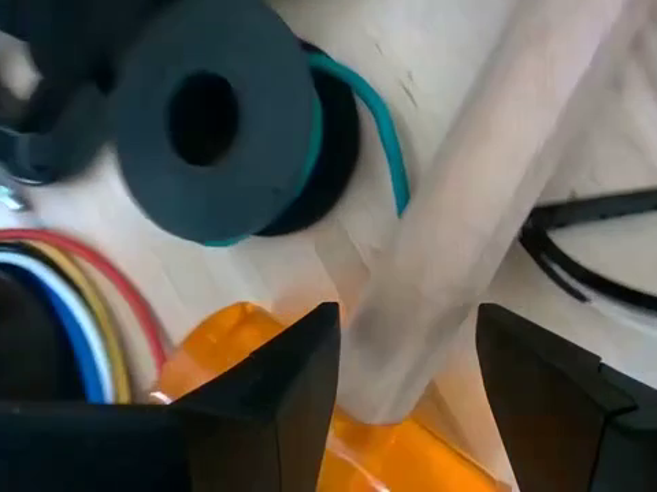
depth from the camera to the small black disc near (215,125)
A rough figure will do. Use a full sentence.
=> The camera sees the small black disc near (215,125) at a depth of 13 cm.
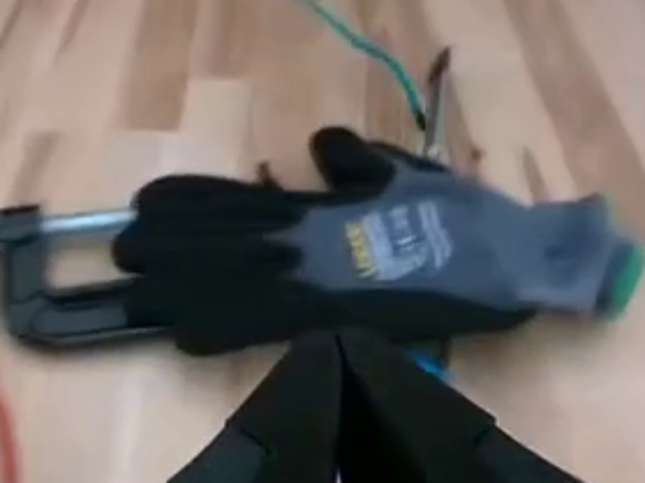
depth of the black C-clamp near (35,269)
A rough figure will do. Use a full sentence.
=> The camera sees the black C-clamp near (35,269) at a depth of 34 cm.
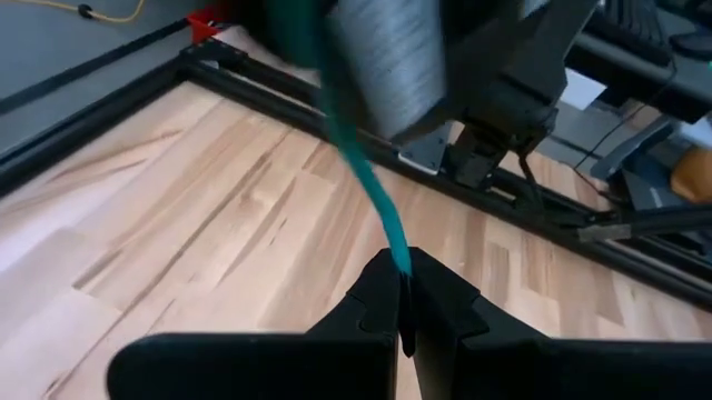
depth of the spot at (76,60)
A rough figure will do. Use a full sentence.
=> The camera sees the spot at (76,60) at a depth of 162 cm.
